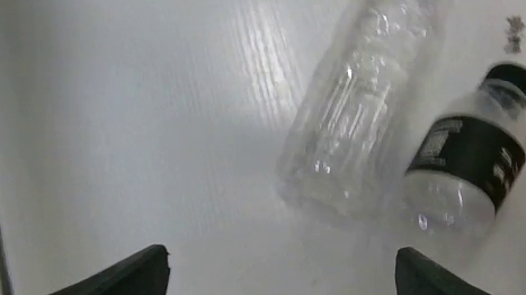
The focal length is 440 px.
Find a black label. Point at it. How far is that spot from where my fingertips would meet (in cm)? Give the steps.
Where the fingertips would meet: pixel (279, 256), depth: about 14.9 cm
Black label: pixel (469, 149), depth: about 24.5 cm
Ahead = object depth - fingertip depth = 24.5 - 14.9 = 9.6 cm
Right of the fingertips: about 10.1 cm
Down from the fingertips: about -4.7 cm
Straight-line distance = sqrt(ahead^2 + right^2 + down^2) = sqrt(9.6^2 + 10.1^2 + (-4.7)^2) = 14.7 cm
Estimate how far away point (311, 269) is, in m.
0.293
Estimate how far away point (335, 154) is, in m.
0.304
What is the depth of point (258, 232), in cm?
29.6
